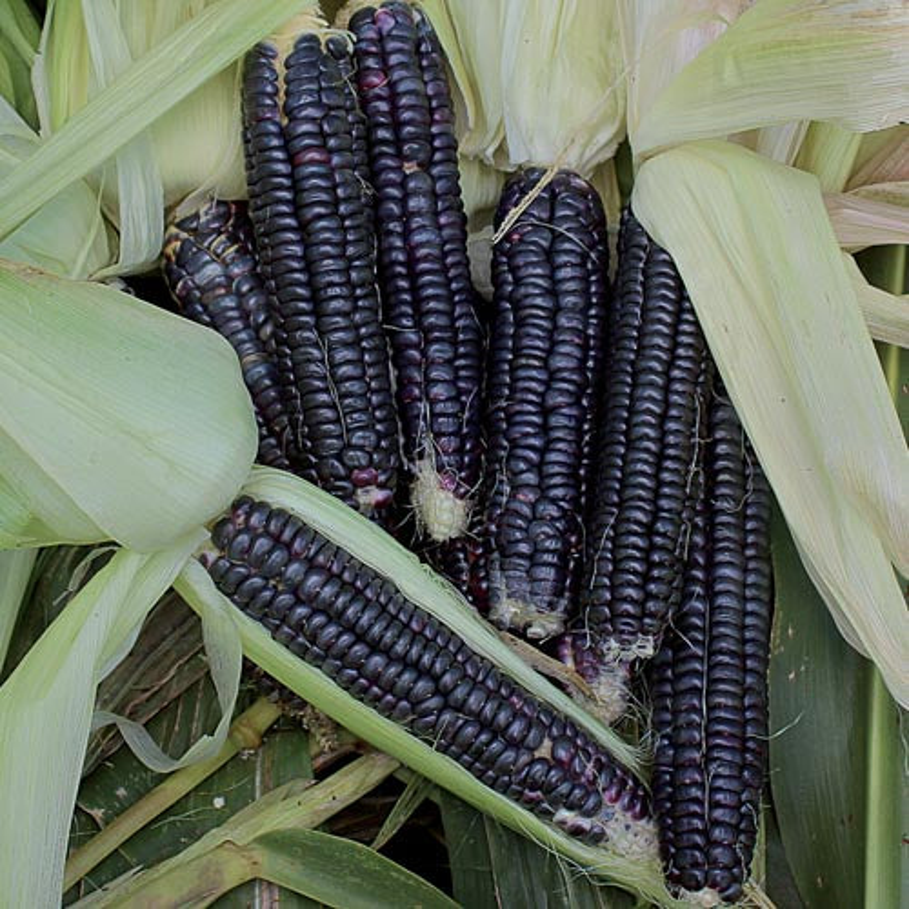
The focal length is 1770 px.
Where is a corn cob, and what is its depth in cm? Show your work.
Pixel: (320, 264)
Opposite edges: (302, 20), (364, 511)
Size in the image = √((364 − 302)² + (511 − 20)²) = 495 px
Physical size ≈ 17.5 cm
Depth = focal length × physical size / size in the image = 1770 × 17.5 / 495 = 62.6 cm
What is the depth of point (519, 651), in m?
0.65
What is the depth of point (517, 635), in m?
0.66
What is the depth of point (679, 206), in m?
0.62
